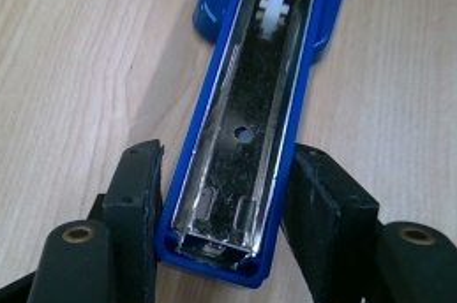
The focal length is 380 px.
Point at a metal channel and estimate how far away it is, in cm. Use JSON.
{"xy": [223, 206], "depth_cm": 8.7}
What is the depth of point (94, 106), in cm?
13.1
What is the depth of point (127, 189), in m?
0.078
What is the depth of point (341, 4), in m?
0.147
